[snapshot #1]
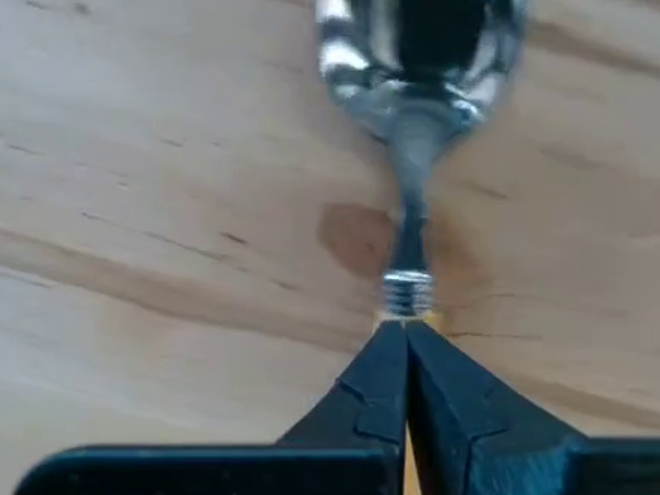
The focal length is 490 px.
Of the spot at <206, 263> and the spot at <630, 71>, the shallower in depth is the spot at <630, 71>.
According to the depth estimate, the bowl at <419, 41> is 3.9 inches from the camera.
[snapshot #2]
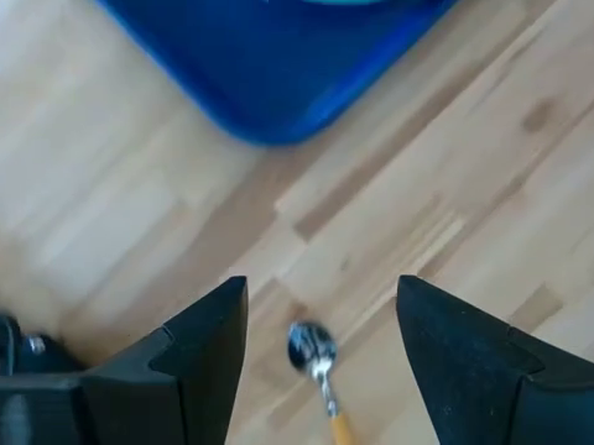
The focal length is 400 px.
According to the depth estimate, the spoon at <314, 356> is 14.1 inches from the camera.
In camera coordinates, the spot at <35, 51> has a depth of 12.2 inches.
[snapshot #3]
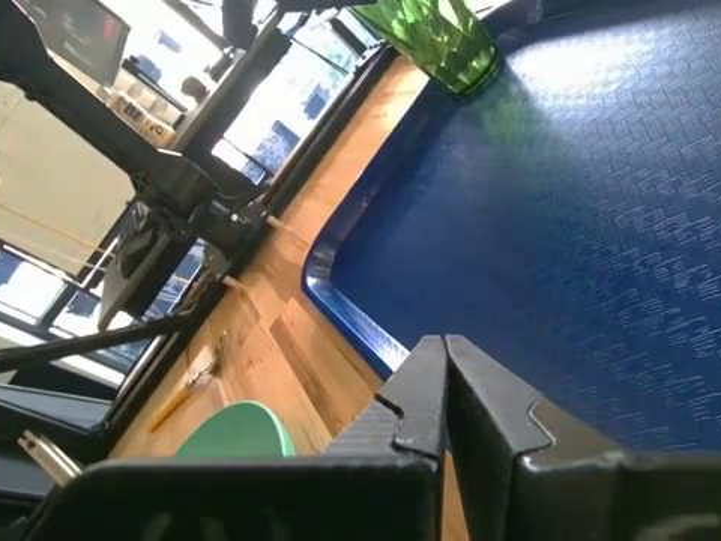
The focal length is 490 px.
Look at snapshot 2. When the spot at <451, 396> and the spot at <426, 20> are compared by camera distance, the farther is the spot at <426, 20>.
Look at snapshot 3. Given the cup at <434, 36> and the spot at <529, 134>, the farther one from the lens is the cup at <434, 36>.
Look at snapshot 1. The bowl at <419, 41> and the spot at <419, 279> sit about 2.0 inches from each other.
